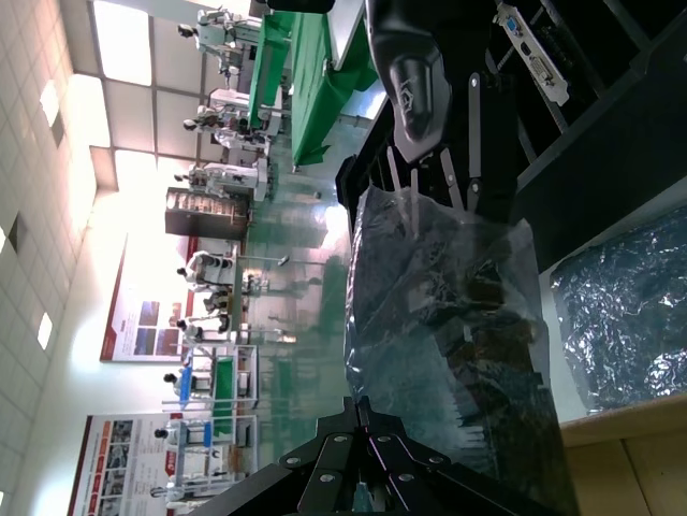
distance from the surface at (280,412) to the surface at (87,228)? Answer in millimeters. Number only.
5240
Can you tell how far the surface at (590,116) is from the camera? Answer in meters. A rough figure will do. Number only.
0.31
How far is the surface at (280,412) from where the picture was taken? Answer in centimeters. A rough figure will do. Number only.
481
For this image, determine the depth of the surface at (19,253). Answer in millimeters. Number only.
5312
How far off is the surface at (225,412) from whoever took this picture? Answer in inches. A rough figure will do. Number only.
231
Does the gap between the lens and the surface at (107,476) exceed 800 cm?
No
